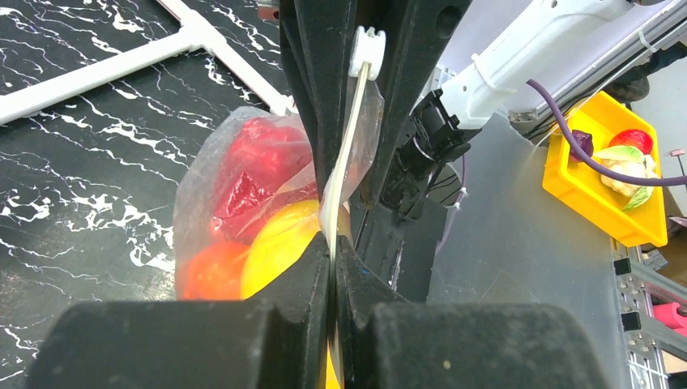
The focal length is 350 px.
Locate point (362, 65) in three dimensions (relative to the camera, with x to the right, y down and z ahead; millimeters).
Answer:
(9, -47, 124)

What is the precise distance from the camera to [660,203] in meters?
0.701

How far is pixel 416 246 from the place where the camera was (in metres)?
0.522

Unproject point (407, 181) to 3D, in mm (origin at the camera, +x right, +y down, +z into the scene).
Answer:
(111, -27, 556)

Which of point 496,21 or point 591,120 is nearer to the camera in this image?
point 496,21

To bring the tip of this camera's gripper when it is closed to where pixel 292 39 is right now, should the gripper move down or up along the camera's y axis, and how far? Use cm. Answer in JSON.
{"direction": "up", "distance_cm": 8.3}

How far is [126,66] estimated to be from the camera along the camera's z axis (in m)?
0.456

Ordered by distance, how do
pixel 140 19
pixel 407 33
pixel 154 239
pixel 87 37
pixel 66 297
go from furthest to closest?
pixel 140 19, pixel 87 37, pixel 154 239, pixel 66 297, pixel 407 33

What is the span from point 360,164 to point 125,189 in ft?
1.214

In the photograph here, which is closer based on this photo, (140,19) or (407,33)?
(407,33)

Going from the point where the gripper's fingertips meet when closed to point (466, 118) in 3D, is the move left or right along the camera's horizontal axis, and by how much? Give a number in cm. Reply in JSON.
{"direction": "right", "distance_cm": 16.5}

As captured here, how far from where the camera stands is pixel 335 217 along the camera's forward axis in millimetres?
133

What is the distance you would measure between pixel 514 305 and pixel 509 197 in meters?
0.687

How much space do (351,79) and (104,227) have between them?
1.223 feet

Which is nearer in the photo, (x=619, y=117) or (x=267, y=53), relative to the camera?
(x=267, y=53)

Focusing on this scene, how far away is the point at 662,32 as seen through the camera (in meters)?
0.552

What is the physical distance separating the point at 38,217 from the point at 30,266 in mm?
52

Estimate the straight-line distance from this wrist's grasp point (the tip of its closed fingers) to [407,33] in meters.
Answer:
0.084

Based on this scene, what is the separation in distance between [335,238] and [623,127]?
103.1 centimetres

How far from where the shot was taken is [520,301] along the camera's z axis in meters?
0.550

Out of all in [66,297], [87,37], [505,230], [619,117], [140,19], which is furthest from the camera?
[619,117]

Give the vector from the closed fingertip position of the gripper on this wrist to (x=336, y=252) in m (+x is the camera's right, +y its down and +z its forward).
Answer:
(0.002, 0.001, -0.027)

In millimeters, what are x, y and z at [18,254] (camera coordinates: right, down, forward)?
(-318, 56, 345)

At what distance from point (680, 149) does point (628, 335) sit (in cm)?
199.8

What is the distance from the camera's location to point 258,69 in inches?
22.38

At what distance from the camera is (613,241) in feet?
2.314

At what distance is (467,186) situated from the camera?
0.618m
